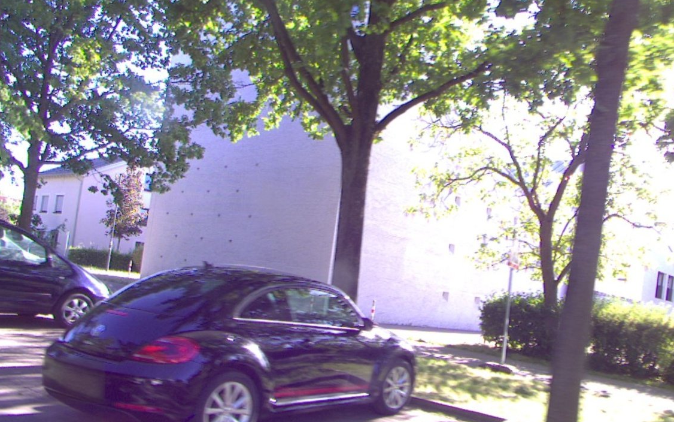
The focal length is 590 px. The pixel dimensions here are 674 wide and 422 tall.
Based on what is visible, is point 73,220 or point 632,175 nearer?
point 632,175

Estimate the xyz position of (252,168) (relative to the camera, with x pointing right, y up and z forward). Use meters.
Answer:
(-3.70, 1.76, 27.78)

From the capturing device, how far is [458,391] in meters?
8.43

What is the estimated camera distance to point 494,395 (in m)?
8.45

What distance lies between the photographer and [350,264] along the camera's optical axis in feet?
36.0

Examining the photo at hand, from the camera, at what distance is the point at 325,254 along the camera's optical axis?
2289 centimetres

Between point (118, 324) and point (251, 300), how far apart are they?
106cm

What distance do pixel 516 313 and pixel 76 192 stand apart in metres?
42.7

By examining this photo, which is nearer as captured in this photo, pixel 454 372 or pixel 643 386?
pixel 454 372

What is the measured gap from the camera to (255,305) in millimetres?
5334

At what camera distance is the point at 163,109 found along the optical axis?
775 inches

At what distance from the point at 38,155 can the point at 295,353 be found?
16.2 meters

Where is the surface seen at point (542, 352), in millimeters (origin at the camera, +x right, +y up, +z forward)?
(6062, -3981, 16520)

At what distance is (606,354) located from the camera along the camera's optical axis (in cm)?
1530

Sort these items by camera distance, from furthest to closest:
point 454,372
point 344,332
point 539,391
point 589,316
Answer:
point 454,372 > point 539,391 > point 344,332 > point 589,316

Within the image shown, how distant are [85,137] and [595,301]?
845 inches

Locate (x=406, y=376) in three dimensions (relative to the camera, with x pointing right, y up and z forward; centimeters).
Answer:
(83, -191, 687)

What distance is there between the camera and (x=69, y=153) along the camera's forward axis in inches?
898

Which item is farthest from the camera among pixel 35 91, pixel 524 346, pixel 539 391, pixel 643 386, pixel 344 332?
pixel 35 91

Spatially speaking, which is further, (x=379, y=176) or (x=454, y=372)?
(x=379, y=176)

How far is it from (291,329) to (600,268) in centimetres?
279

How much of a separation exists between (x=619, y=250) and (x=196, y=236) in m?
20.4

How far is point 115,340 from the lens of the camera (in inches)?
186
